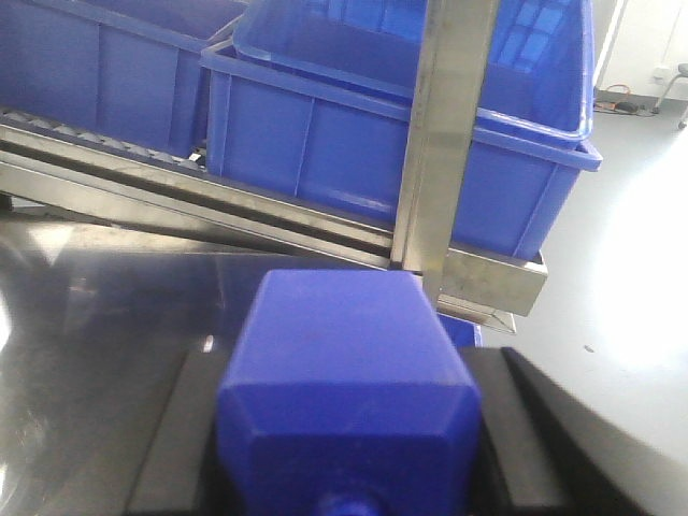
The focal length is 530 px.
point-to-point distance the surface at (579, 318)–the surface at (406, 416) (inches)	68.3
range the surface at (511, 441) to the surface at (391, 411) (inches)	0.9
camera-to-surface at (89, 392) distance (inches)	16.2
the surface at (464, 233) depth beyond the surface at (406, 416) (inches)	22.4
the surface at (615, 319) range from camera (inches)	65.0
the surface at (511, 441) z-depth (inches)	3.4
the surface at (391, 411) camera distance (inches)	3.0
